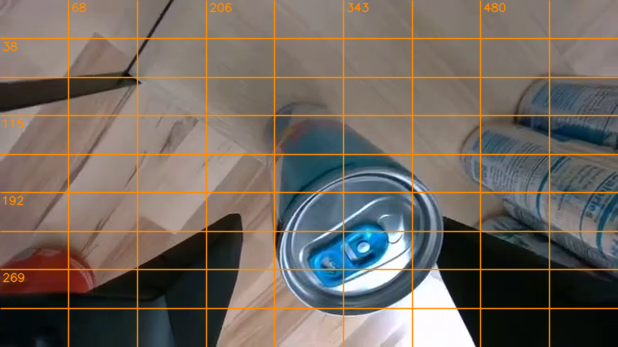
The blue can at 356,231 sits nine centimetres from the camera.
